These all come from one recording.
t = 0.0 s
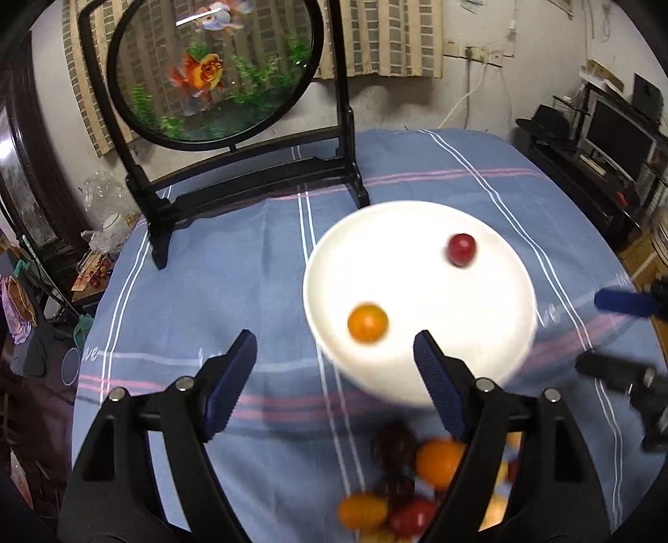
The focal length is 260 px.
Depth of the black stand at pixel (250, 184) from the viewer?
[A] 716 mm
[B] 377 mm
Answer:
B
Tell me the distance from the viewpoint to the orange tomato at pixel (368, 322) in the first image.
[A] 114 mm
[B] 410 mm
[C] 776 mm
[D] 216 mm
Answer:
D
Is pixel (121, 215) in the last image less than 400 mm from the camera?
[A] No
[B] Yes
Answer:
A
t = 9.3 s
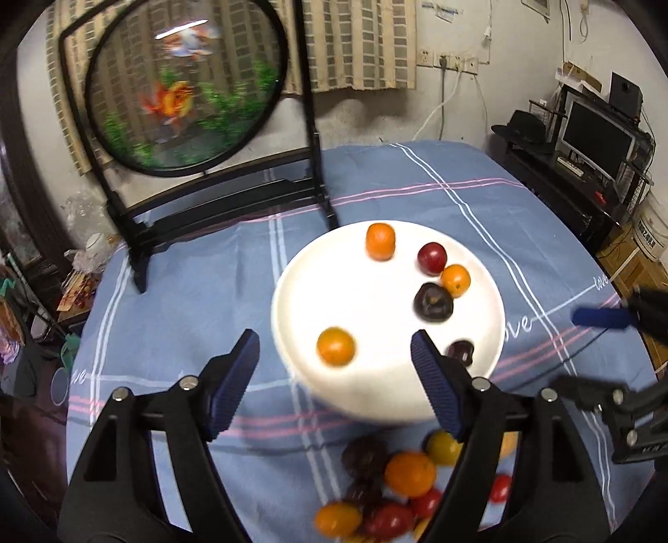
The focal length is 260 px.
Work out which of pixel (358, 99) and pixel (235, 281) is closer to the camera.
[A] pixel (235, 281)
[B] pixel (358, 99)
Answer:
A
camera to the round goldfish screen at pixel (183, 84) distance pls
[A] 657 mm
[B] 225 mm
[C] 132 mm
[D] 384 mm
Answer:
B
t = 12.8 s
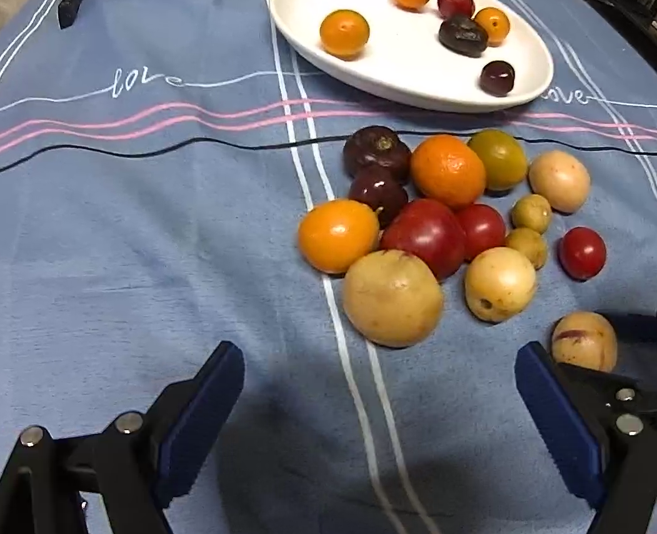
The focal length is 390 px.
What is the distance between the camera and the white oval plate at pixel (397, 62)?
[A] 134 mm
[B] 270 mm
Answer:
B
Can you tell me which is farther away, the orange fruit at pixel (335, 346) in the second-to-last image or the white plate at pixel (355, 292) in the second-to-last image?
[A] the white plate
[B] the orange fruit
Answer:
A
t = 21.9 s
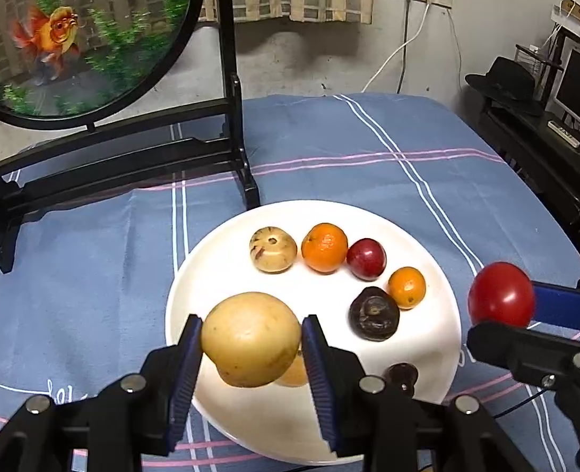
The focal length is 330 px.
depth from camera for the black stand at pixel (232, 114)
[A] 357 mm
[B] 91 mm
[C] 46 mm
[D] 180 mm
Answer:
A
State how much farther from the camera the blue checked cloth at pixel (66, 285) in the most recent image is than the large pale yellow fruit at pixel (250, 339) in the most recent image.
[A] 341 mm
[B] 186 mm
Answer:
B
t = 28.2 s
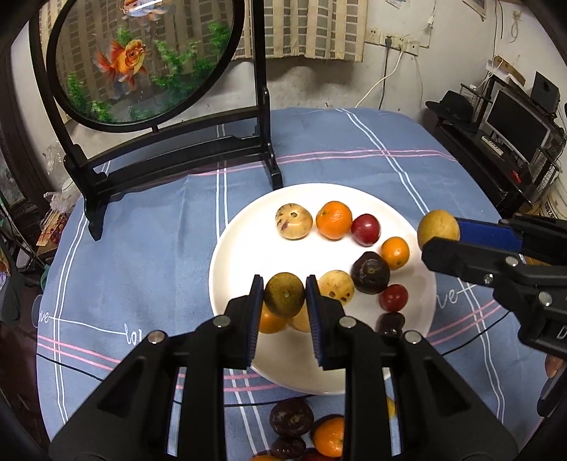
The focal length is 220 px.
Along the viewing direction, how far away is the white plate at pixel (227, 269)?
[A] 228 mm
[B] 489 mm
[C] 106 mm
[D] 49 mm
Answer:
A
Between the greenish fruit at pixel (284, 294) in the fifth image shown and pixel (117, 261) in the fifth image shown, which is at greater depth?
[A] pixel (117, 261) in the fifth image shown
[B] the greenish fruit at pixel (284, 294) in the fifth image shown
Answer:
A
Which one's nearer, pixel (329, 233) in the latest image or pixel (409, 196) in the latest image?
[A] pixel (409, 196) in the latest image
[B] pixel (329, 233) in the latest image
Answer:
B
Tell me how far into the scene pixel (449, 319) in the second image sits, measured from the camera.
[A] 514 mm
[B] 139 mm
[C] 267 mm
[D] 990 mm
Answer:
C
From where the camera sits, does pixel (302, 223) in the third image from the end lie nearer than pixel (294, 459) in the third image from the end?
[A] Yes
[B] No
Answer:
B
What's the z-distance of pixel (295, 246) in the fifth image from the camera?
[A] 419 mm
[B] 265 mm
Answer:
B
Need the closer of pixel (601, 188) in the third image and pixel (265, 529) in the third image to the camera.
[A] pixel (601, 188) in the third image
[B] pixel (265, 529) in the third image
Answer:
B
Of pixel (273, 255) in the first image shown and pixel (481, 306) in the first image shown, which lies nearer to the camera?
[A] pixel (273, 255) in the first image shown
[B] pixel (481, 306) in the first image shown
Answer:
B
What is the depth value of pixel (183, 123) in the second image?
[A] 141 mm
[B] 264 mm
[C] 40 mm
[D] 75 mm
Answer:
B
